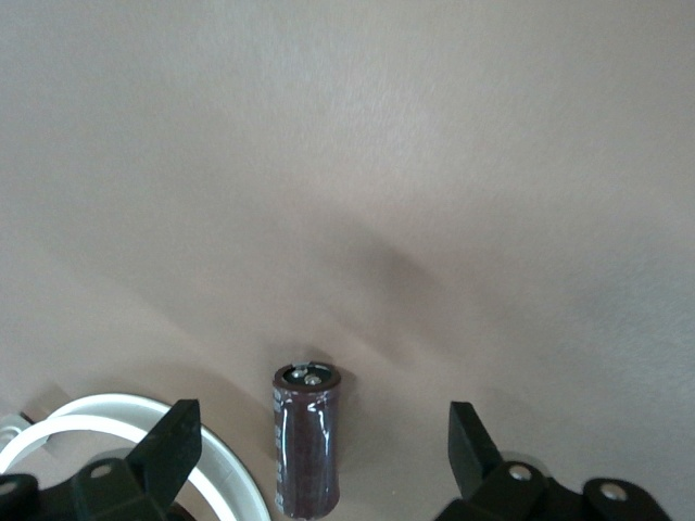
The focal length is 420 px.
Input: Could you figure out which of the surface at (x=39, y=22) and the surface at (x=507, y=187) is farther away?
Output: surface at (x=39, y=22)
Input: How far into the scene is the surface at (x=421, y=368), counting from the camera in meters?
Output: 0.182
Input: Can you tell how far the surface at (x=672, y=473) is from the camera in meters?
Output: 0.166
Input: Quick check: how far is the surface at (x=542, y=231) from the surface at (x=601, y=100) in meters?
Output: 0.050
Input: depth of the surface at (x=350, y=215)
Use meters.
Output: 0.177
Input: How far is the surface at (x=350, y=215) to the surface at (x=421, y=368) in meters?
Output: 0.073
